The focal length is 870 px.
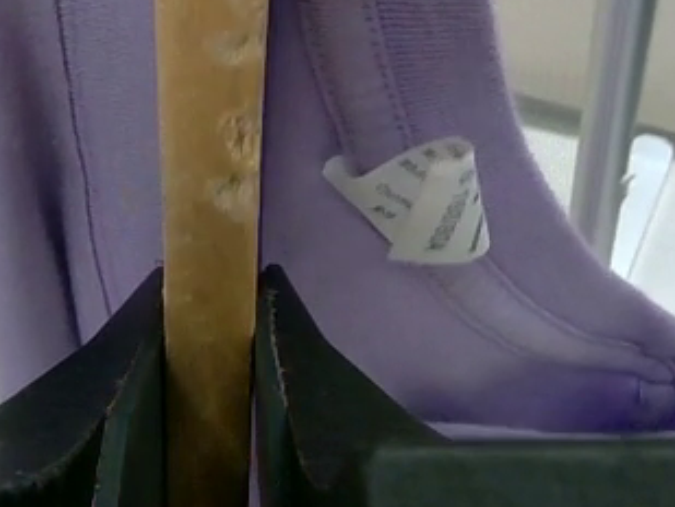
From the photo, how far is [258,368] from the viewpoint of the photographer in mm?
116

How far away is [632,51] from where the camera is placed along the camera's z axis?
36.7 cm

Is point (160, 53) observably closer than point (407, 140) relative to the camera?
Yes

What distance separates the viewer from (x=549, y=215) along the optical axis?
0.166 m

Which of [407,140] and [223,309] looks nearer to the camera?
[223,309]

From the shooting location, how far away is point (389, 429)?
0.084 metres

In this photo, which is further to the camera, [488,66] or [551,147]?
[551,147]

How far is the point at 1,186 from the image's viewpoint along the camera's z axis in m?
0.151

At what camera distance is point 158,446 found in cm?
11.6

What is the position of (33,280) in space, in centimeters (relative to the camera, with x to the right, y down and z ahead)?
(-5.8, 0.5, 16.1)

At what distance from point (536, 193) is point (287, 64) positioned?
53mm

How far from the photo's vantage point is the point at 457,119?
0.151m

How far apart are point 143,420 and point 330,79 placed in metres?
0.069

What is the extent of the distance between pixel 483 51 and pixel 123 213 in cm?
6.8

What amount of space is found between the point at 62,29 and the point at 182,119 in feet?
0.140

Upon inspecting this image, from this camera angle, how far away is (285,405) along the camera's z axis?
9.0cm

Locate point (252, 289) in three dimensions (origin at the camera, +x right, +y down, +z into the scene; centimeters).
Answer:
(-1.2, 0.5, 11.6)

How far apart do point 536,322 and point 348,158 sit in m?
0.057

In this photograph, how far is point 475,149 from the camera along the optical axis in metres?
0.155

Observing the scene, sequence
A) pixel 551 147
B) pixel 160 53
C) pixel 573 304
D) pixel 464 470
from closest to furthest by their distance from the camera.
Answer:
pixel 464 470 < pixel 160 53 < pixel 573 304 < pixel 551 147

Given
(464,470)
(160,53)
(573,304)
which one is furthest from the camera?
(573,304)

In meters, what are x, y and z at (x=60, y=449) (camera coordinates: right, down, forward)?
(-0.025, 0.017, 0.076)

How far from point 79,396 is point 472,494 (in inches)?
2.58
